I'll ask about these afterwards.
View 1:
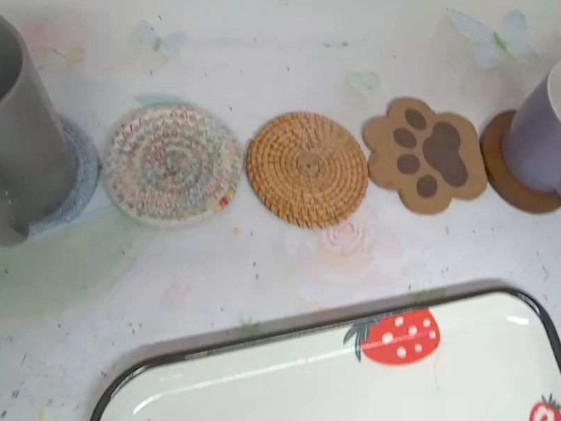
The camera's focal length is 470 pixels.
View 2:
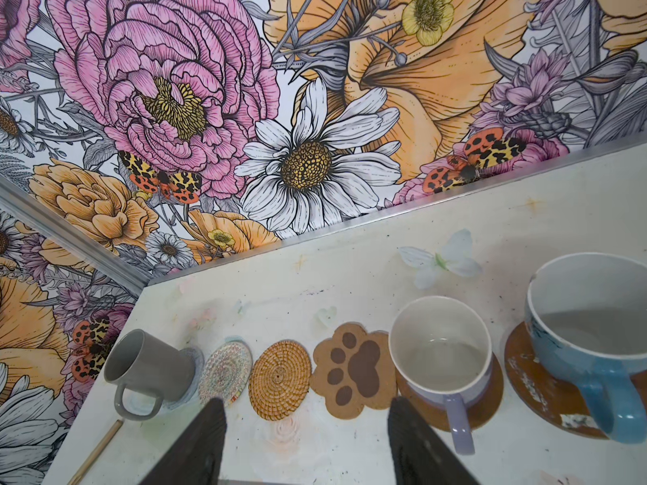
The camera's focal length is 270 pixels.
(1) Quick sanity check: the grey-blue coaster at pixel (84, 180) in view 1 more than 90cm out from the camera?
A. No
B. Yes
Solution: A
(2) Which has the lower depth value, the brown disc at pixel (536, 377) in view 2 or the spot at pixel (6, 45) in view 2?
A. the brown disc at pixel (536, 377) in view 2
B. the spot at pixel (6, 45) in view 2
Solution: A
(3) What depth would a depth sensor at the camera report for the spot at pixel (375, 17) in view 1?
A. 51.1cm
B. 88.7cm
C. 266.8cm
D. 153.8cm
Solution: A
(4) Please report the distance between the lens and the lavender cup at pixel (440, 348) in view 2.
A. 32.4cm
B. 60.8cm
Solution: A
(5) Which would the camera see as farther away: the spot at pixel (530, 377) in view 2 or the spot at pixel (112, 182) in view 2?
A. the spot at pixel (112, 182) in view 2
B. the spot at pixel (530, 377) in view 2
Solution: A
